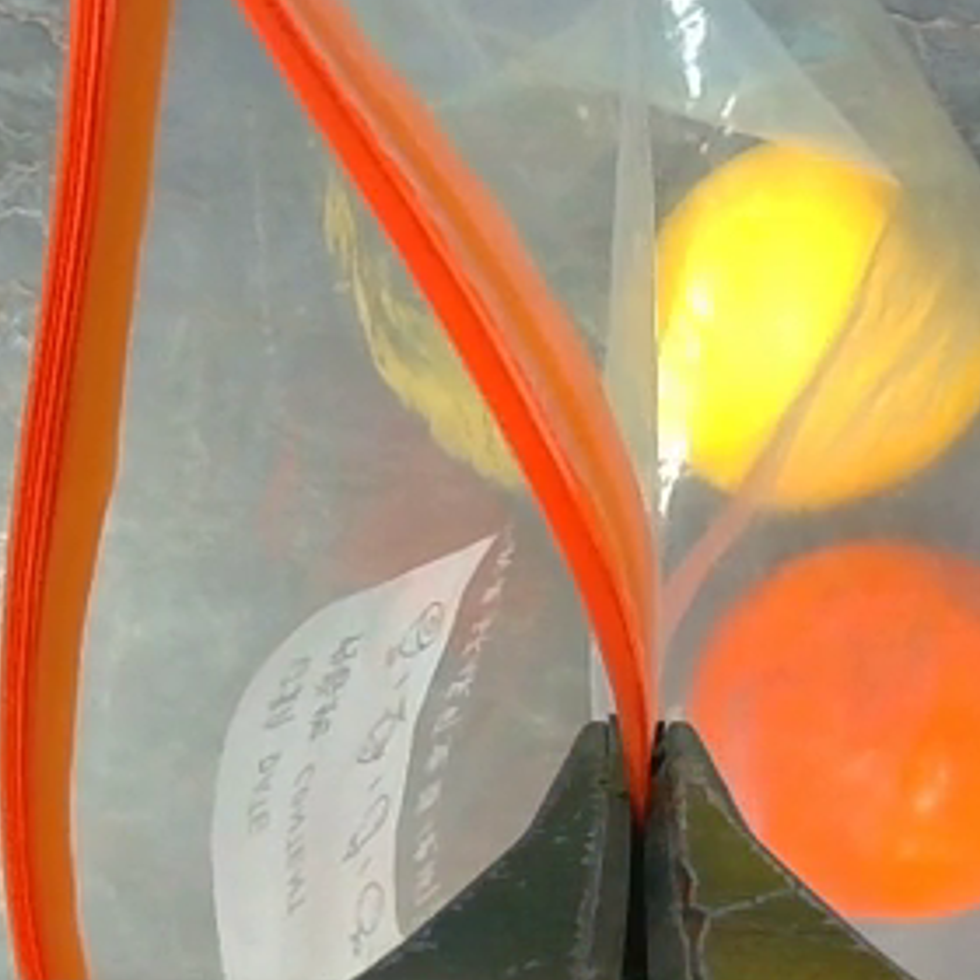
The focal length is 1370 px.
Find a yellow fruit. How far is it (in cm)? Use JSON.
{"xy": [824, 320], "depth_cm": 32.2}
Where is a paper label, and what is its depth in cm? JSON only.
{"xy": [362, 757], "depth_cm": 34.6}
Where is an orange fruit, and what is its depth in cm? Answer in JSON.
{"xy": [894, 733], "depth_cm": 34.9}
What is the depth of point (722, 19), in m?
0.336
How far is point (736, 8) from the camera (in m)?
0.337
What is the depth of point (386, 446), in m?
0.340
